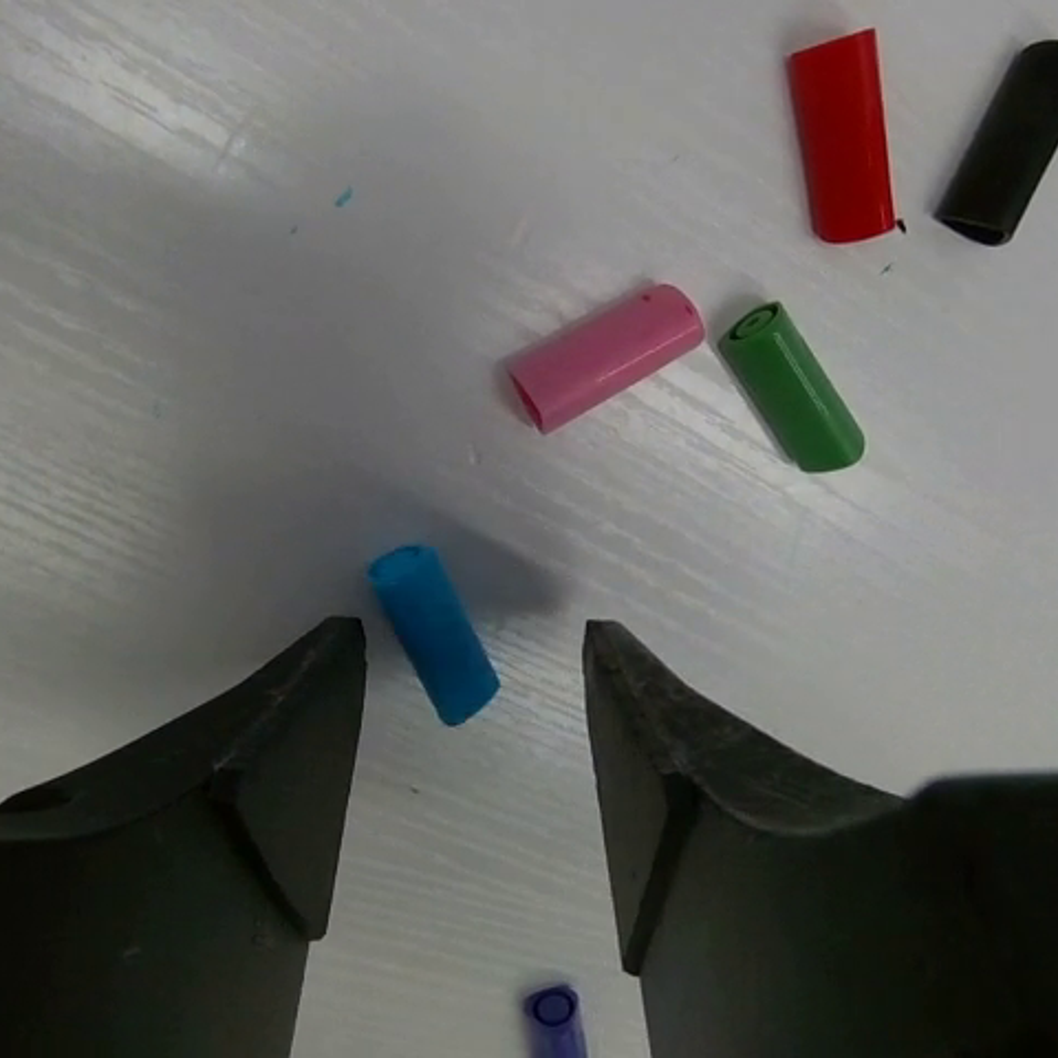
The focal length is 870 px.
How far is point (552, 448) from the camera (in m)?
0.146
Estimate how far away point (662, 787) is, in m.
0.079
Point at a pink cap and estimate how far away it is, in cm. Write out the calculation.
Location: (585, 364)
Edge pixels: (523, 399), (693, 307)
Size in the image = √((693 − 523)² + (399 − 307)²) = 193 px
Actual size ≈ 3.1 cm
Distance from the camera = focal length × actual size / size in the image = 870 × 3.1 / 193 = 14.0 cm
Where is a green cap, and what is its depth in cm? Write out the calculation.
Location: (768, 353)
Edge pixels: (744, 319), (841, 469)
Size in the image = √((841 − 744)² + (469 − 319)²) = 179 px
Actual size ≈ 3.1 cm
Distance from the camera = focal length × actual size / size in the image = 870 × 3.1 / 179 = 15.1 cm
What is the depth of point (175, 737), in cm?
9.2
